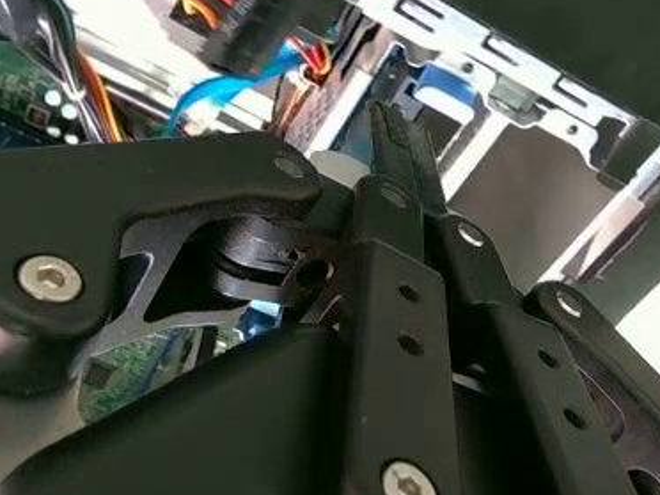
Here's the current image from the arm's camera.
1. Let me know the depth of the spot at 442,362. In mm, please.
87 millimeters
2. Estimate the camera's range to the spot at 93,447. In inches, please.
2.6 inches
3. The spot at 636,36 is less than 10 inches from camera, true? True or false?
true
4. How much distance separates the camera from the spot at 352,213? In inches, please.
4.7 inches
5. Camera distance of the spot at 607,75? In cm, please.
16.8 centimeters
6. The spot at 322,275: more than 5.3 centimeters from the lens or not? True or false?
true
